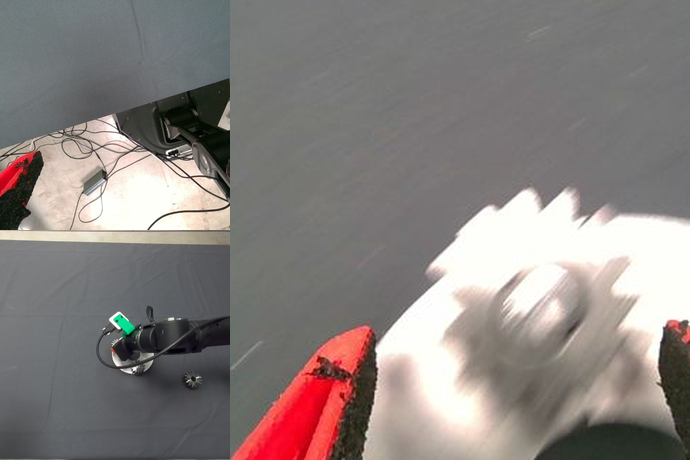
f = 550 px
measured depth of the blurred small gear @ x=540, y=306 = 133 millimeters
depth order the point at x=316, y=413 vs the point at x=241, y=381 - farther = the point at x=241, y=381
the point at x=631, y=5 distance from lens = 145 millimeters
